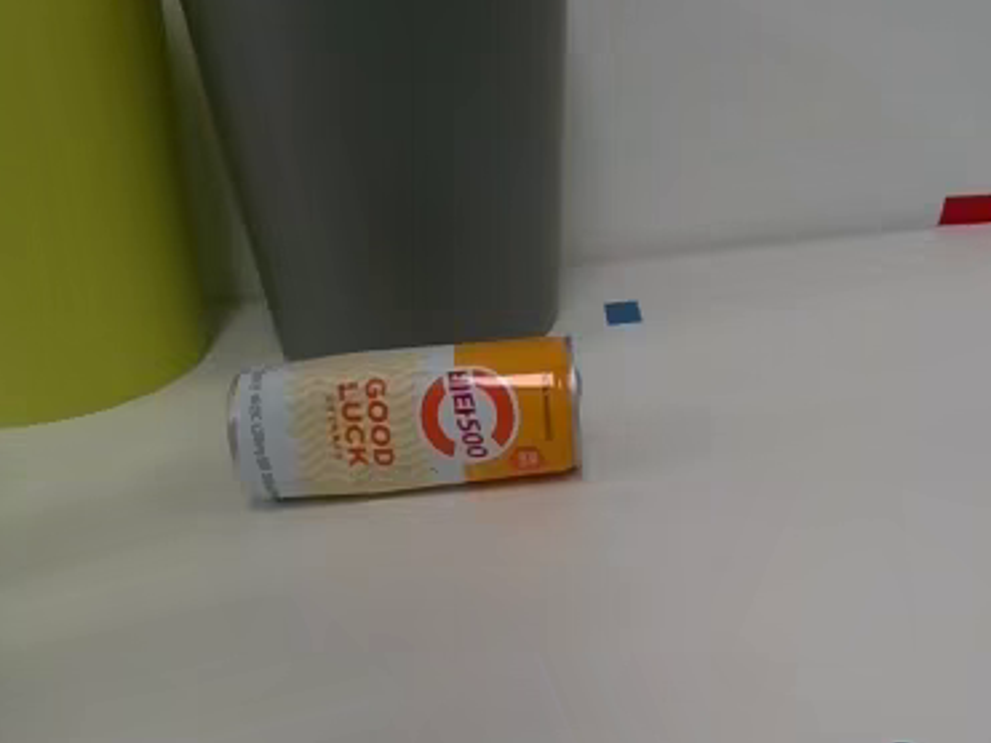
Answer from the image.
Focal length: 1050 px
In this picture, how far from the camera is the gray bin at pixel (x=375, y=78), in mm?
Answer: 457 mm from the camera.
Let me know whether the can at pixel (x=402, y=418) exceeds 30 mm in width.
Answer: Yes
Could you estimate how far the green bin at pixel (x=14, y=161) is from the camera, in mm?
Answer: The depth is 470 mm.
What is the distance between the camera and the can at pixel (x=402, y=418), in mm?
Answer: Close to 392 mm.
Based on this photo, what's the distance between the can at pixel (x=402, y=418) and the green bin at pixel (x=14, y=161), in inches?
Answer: Roughly 9.1 in.
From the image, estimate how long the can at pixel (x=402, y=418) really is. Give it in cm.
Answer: 13.0 cm or so.
